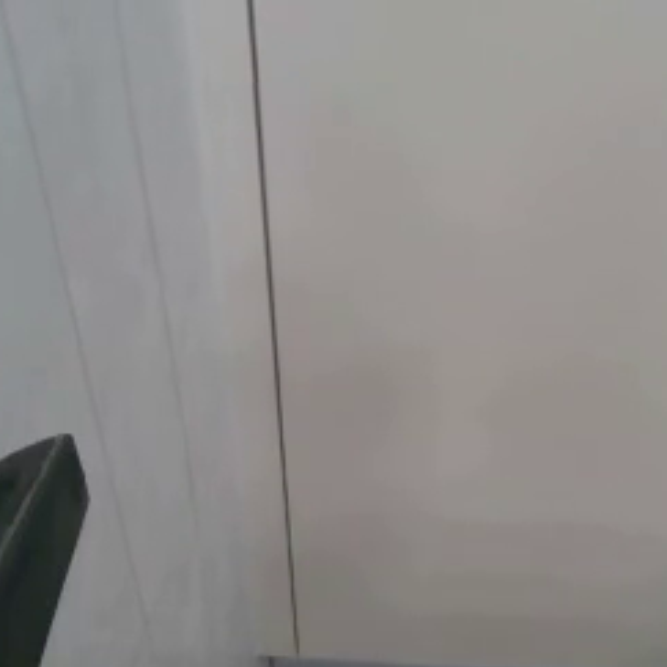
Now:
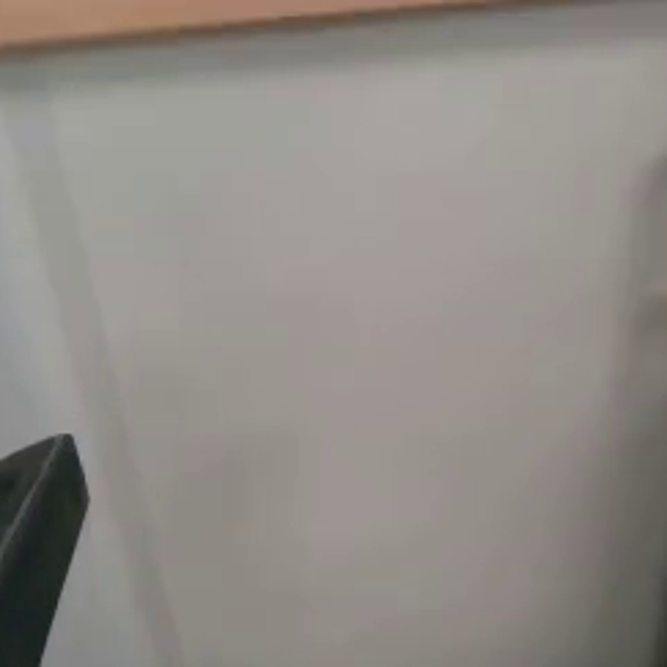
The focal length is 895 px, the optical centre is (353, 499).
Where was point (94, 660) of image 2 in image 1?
[211, 440]
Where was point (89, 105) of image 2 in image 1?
out of view
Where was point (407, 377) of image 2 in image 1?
[615, 165]
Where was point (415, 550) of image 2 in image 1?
[578, 388]
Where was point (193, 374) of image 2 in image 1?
[372, 119]
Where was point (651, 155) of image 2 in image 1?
out of view
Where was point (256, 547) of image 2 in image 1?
[403, 352]
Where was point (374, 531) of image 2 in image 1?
[537, 356]
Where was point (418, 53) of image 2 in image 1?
out of view
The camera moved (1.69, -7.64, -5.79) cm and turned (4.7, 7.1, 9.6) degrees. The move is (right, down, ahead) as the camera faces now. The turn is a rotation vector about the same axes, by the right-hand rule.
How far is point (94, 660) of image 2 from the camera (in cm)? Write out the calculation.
In image 1: (211, 440)
Lens distortion: small
With the camera's turn undone = (211, 440) rotated by (-4.7, -7.1, -9.6) degrees = (93, 547)
Disparity in y = 547 − 660 = -113 px
Pixels from centre = 547 − 499 = 48 px
Depth = (focal length × move down − pixels from centre × move ahead) ÷ disparity = (895 × (-7.64) − 48 × (-5.79)) ÷ (-113) = (-6837.8 − (-277.92)) ÷ (-113) = -6559.88 ÷ (-113) = 58.1 cm
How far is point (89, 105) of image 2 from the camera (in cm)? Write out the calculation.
In image 1: out of view, so can't triangulate
Estimated depth ≈ 41.3 cm
